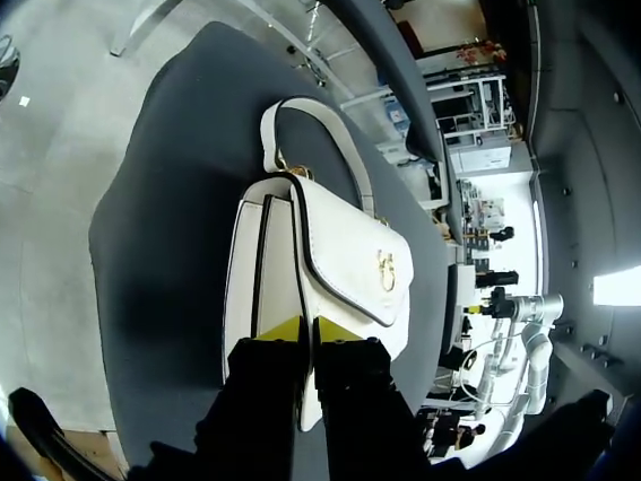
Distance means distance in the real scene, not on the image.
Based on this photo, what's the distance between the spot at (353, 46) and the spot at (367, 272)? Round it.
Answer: 176 centimeters.
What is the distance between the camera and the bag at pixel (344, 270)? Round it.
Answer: 13 centimeters.
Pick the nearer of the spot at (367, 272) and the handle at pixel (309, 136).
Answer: The spot at (367, 272).
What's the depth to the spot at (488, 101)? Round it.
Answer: 249 centimeters.
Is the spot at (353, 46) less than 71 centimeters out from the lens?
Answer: Nope.
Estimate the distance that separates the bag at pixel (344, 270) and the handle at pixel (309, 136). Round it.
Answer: 15 centimeters.
